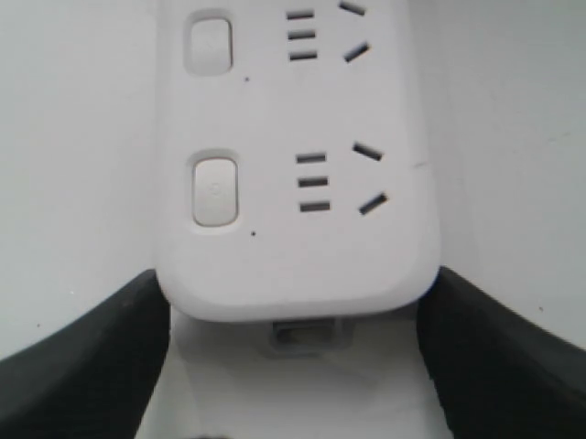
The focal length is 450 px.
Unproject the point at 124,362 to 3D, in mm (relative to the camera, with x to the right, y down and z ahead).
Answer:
(-34, 33, 92)

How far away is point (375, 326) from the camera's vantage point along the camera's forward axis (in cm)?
12.9

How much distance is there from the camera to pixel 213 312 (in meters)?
0.098

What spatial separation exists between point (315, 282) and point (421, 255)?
24mm

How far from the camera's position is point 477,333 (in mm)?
89

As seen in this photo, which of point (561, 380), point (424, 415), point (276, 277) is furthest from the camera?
point (424, 415)

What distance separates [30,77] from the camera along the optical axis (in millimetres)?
157

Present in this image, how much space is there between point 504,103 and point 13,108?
0.162m

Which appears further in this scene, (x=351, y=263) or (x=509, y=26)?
(x=509, y=26)

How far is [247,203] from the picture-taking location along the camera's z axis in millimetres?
102

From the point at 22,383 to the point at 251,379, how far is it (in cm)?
6.9

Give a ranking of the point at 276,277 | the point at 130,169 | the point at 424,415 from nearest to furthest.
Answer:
the point at 276,277
the point at 424,415
the point at 130,169

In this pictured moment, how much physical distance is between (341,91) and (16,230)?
11.0 centimetres

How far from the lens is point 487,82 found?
0.480 feet

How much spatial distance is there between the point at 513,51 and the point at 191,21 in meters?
0.103

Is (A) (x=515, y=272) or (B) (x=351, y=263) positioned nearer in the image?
(B) (x=351, y=263)

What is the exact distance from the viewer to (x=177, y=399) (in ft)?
0.417

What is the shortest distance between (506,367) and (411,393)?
0.051m

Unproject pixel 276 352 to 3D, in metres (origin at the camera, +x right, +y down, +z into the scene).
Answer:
(-0.004, 0.043, 0.128)

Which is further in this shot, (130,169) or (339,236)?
(130,169)

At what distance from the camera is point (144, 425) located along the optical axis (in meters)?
0.125

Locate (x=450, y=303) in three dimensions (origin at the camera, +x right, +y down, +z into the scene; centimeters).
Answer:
(3.5, 2.3, 10.0)

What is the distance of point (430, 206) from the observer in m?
0.102
